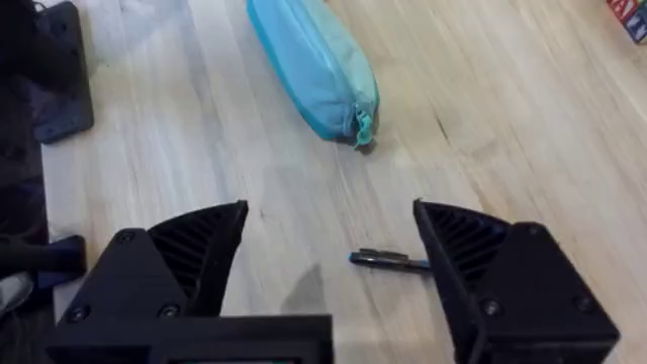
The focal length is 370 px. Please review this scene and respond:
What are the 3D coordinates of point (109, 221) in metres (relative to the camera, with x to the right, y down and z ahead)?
(-0.244, 0.051, 0.412)

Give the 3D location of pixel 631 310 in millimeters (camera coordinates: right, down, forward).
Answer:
(265, 117, 322)

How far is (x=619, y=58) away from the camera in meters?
0.393

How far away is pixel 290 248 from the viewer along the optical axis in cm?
37.8

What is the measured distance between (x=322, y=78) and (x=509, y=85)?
207mm

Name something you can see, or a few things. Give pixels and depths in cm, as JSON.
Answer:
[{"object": "bag", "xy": [314, 66], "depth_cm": 34.5}]

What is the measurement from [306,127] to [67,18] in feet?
1.218

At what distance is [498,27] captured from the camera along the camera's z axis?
0.421 m

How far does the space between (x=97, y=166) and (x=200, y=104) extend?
140 mm

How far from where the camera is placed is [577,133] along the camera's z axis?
37.4 centimetres

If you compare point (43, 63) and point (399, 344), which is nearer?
point (399, 344)

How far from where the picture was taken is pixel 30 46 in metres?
0.409

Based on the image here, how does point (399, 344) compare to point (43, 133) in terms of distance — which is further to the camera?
point (43, 133)

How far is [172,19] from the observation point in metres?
0.485

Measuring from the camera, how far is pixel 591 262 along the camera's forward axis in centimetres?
33.8

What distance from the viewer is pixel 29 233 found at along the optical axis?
1.350 ft

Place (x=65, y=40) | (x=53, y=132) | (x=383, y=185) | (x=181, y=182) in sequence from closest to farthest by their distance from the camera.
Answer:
(x=383, y=185) → (x=181, y=182) → (x=53, y=132) → (x=65, y=40)
